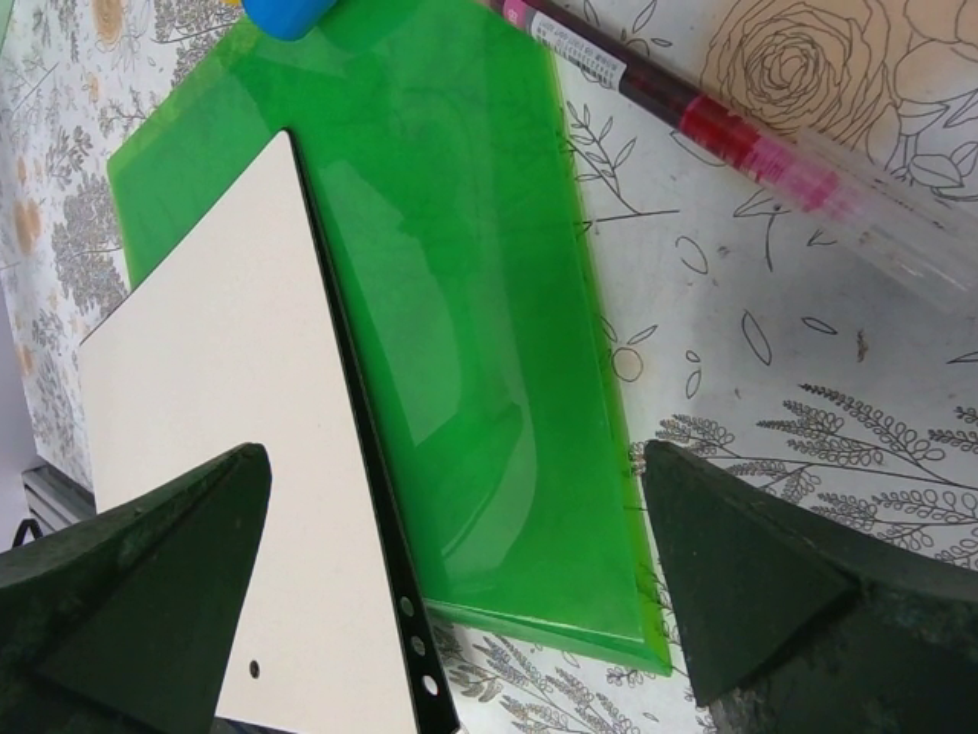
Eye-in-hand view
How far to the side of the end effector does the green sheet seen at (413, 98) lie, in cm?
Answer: left by 1.4 cm
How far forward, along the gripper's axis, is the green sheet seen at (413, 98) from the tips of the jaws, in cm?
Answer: 12.1 cm
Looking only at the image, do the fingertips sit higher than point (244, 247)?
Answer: no
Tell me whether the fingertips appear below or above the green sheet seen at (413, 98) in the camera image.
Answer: below
